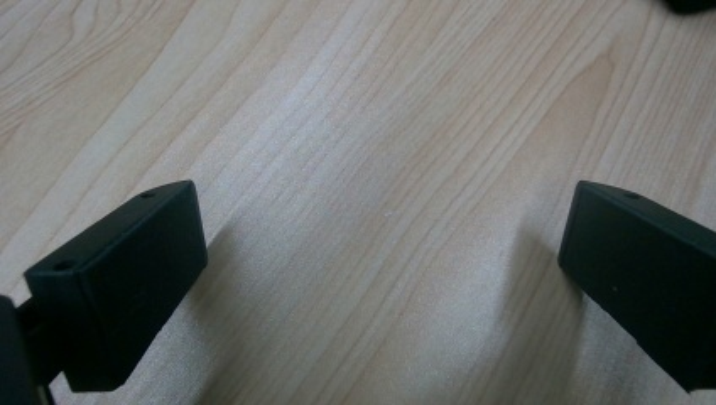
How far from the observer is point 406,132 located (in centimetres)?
11.0

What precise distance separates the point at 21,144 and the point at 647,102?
192 mm

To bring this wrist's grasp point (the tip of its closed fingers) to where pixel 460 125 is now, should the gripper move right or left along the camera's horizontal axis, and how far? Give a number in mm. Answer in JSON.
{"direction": "right", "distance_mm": 21}

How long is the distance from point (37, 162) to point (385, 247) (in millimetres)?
103

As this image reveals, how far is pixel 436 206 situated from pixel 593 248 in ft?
0.125

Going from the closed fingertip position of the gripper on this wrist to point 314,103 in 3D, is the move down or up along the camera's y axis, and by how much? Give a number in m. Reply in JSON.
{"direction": "up", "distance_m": 0.033}

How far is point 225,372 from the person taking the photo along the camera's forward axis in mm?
85

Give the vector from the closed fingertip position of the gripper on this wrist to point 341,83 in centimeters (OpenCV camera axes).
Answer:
(-1.5, -4.0, 0.5)

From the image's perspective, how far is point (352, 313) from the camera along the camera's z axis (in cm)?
9.0

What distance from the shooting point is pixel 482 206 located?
0.101m

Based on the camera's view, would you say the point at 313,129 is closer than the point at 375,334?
No

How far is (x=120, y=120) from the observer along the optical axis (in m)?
0.111

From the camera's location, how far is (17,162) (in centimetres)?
10.5

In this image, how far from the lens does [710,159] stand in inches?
4.25

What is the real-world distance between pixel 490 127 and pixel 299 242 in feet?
0.218

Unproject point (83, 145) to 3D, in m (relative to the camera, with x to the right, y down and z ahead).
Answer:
(-0.081, -0.017, 0.107)

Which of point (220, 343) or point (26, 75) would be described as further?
point (26, 75)

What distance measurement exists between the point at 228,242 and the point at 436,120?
0.070 meters

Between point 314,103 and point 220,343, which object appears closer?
point 220,343

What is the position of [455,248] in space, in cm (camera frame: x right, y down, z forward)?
(2.5, 1.2, 9.7)

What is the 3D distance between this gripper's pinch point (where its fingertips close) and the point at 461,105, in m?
0.039

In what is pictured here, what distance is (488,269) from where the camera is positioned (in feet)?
0.310

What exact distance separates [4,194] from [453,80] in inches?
5.32

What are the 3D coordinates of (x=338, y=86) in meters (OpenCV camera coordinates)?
(-0.006, -0.037, 0.116)

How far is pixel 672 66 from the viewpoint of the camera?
0.122 m
